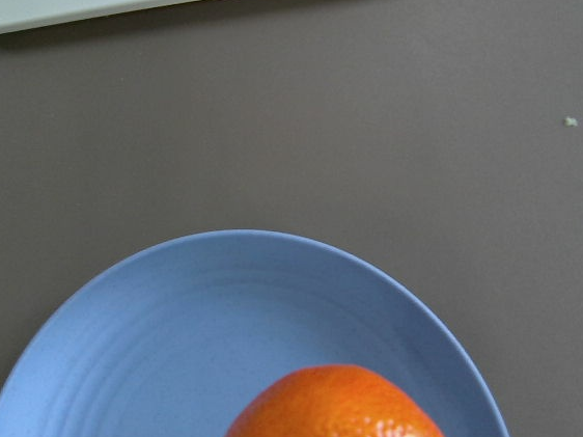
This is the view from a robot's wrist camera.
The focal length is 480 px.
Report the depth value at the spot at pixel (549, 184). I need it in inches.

In camera coordinates, the spot at pixel (549, 184) has a depth of 9.4 in.

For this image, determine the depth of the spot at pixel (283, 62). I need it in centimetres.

In this image, the depth of the spot at pixel (283, 62) is roughly 27.0 cm.

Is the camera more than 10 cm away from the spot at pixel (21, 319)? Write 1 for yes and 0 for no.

1

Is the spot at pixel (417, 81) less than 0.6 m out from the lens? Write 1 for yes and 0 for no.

1

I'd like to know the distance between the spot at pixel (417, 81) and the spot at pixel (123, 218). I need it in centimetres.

The segment joining the spot at pixel (417, 81) and the spot at pixel (123, 218) has a length of 17.5 cm.

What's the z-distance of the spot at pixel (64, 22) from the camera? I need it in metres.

The spot at pixel (64, 22) sits 0.293 m from the camera.

